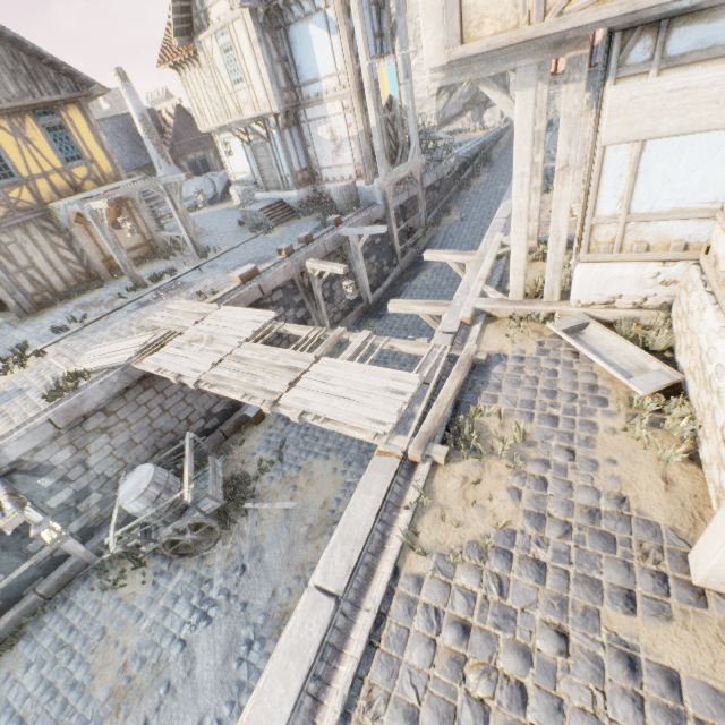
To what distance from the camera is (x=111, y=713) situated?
607 centimetres

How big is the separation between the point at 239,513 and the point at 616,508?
7.67 m

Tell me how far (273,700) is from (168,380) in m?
8.15

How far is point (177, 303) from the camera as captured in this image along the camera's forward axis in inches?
416

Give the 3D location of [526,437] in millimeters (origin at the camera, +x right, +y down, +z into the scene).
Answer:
(2126, 978, 4707)

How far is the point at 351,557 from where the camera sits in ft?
12.6

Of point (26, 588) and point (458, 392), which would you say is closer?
point (458, 392)

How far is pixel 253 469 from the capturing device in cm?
962

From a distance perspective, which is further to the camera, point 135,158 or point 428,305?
point 135,158

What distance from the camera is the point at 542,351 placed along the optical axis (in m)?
5.94

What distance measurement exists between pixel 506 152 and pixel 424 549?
2472 centimetres

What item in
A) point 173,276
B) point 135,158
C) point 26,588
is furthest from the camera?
point 135,158

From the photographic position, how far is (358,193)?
50.9 ft

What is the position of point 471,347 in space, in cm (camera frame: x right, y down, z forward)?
(184, -26, 609)

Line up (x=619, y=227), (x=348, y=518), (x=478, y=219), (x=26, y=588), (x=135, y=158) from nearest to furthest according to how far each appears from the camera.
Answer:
(x=348, y=518), (x=619, y=227), (x=26, y=588), (x=478, y=219), (x=135, y=158)

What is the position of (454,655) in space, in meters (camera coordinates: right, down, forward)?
(0.80, 2.53, 3.13)

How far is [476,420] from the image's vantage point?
16.7 feet

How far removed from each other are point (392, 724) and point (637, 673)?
1.95 metres

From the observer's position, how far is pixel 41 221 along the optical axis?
522 inches

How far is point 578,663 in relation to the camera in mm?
2926

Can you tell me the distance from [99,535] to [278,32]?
1731 cm

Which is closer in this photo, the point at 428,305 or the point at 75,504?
the point at 428,305

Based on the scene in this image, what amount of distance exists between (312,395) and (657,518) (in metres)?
4.53
